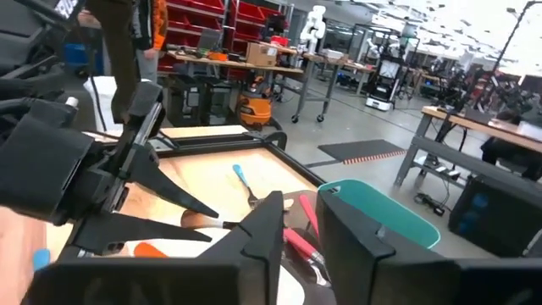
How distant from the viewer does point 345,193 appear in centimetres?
59.0

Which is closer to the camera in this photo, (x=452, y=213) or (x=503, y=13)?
(x=452, y=213)

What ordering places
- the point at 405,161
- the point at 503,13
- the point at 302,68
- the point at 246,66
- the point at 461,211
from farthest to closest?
the point at 503,13, the point at 302,68, the point at 246,66, the point at 405,161, the point at 461,211

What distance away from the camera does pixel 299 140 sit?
3324 millimetres

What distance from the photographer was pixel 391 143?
12.744 ft

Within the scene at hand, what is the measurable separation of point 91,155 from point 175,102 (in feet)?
9.628

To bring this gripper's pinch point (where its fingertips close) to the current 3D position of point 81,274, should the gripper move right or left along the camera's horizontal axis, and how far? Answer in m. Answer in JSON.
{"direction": "left", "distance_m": 0.035}

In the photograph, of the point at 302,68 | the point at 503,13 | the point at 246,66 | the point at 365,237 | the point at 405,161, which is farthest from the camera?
the point at 503,13

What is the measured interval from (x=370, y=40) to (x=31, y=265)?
237.60 inches

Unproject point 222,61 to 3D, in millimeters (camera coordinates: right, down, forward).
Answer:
(-544, -996, 2982)

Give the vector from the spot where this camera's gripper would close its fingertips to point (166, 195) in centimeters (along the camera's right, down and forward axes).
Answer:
(-9.2, 1.4, 10.2)

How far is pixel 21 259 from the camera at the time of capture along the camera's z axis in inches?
14.01

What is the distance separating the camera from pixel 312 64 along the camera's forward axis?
142.09 inches

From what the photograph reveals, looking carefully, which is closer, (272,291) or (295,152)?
(272,291)

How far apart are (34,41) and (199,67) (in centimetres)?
336.1

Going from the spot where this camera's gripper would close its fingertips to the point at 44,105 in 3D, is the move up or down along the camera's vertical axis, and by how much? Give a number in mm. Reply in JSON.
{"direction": "up", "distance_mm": 44}

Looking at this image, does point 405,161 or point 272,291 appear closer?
point 272,291

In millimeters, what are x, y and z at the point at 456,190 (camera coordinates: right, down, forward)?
(1955, 393, 2888)

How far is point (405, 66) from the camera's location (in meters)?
5.305

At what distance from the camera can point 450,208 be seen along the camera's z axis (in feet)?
8.281

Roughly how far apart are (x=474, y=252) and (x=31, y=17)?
260.2 centimetres

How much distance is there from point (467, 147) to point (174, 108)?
313.6cm

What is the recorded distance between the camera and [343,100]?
218.19 inches

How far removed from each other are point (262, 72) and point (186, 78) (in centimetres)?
93.5

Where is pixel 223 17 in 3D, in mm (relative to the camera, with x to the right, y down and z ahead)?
(-750, -2067, 4166)

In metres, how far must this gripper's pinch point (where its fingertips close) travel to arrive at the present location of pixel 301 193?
0.399

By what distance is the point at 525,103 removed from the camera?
2431 millimetres
